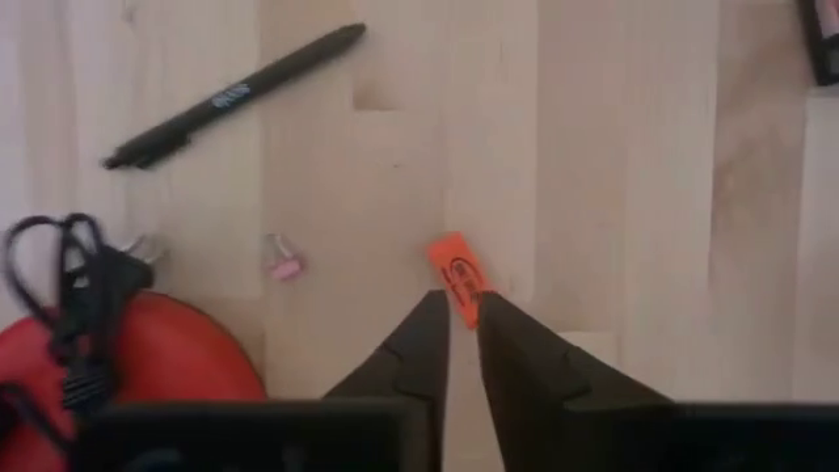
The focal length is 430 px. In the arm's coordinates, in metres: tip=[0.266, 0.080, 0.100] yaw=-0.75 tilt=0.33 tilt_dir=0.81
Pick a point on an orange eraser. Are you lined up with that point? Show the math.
Orange eraser: pixel (455, 262)
Spot straight below the gripper: (438, 265)
Error right in the picture ≈ 0.009 m
Error up in the picture ≈ 0.001 m
Picture right, in the arm's axes = (cos(yaw), sin(yaw)) = (cos(-0.75), sin(-0.75)) = (0.732, -0.682)
Picture up, in the arm's axes = (-sin(yaw), cos(yaw)) = (0.682, 0.732)
Move = error right × picture right + error up × picture up = 0.009 × (0.732, -0.682) + 0.001 × (0.682, 0.732) = (0.007, -0.005) m
Goal = tip + move = (0.266, 0.080) + (0.007, -0.005) = (0.273, 0.075) m
Length of the move = √(0.007² + (-0.005)²) = 0.009 m
Lined up (within 0.02 m)? 0.009 < 0.02, so yes
